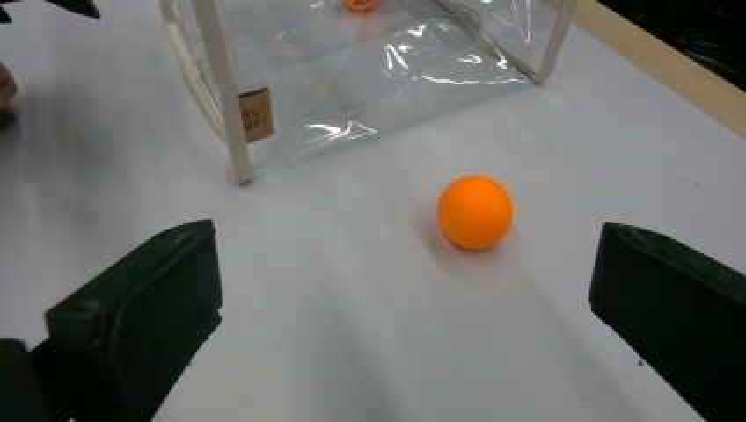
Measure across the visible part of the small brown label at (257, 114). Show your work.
Physical size ~ 1.6 cm
Edges: (242, 117), (271, 112)
Size in pixels = sqrt((271 - 242)**2 + (117 - 112)**2) = 29 px
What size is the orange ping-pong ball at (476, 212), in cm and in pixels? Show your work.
Physical size ~ 3.8 cm
Edges: (438, 212), (512, 212)
Size in pixels = 512 - 438 = 74 px
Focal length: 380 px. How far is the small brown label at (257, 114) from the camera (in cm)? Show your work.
Depth = focal length * physical size / size in pixels = 380 * 1.6 / 29 = 21.0 cm
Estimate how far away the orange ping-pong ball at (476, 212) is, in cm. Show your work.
Depth = focal length * physical size / size in pixels = 380 * 3.8 / 74 = 19.5 cm
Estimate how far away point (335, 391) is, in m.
0.171
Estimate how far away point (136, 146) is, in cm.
24.9
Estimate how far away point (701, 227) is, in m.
0.231
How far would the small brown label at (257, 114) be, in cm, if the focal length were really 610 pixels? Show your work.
Depth = focal length * physical size / size in pixels = 610 * 1.6 / 29 = 33.7 cm
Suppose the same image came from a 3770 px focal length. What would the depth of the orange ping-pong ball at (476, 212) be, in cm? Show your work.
Depth = focal length * physical size / size in pixels = 3770 * 3.8 / 74 = 193.6 cm
